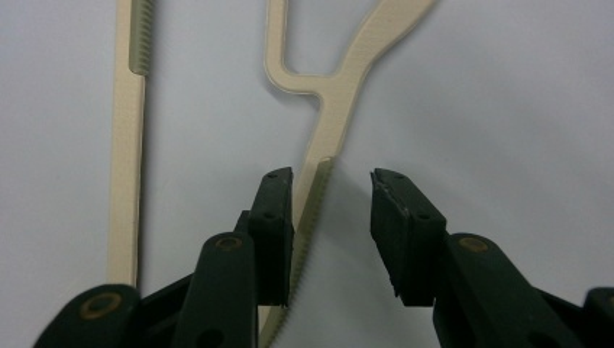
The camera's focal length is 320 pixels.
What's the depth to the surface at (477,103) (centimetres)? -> 11.9 cm
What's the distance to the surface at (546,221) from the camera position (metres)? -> 0.121 m
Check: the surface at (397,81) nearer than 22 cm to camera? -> yes
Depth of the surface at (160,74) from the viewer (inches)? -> 4.9 in
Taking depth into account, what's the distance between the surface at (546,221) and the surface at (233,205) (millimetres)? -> 122 mm
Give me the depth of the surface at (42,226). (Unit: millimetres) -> 130 mm
